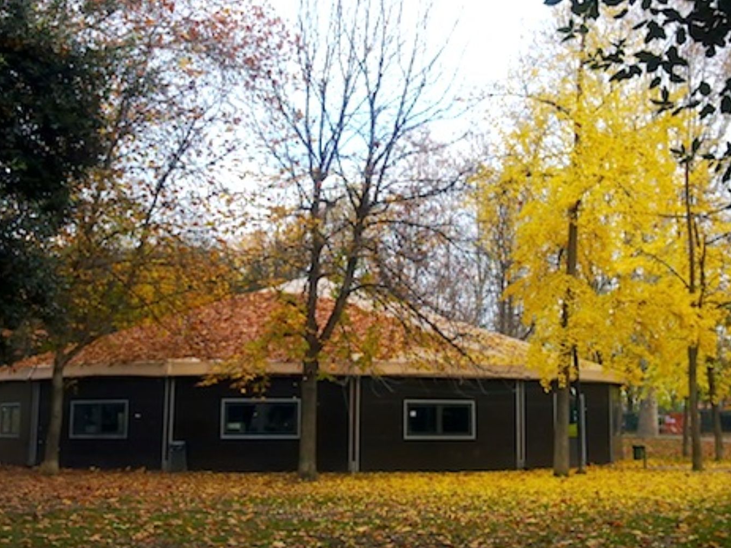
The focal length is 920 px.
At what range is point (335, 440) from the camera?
84.0 feet

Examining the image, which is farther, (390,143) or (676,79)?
(390,143)

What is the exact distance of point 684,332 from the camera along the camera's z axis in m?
25.1

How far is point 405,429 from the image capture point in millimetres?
25909

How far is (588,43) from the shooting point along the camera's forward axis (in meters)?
23.3

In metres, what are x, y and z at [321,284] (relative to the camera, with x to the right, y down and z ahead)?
(-1.17, 0.29, 24.46)

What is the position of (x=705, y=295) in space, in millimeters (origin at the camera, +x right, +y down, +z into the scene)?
(10295, 639, 28153)

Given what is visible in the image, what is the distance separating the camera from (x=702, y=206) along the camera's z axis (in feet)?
84.8

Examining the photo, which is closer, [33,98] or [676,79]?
[676,79]

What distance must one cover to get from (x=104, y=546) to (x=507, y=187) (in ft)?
50.9

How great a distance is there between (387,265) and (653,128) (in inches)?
306

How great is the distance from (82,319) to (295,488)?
7000mm

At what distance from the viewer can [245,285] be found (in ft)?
76.0

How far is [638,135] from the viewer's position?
22.9 metres

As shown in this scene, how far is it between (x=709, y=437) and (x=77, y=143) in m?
50.9

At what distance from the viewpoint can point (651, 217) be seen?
23911mm

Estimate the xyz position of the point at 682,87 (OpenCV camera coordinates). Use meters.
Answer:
(8.24, -4.86, 24.21)

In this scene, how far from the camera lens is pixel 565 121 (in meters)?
23.1

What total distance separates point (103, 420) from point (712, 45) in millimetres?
21827

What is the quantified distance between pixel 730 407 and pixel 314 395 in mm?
51623

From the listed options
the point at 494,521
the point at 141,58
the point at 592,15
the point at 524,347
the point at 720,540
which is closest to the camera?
the point at 592,15

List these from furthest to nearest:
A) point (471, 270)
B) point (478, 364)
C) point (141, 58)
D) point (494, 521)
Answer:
1. point (471, 270)
2. point (478, 364)
3. point (141, 58)
4. point (494, 521)

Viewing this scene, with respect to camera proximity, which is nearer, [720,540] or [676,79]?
[676,79]
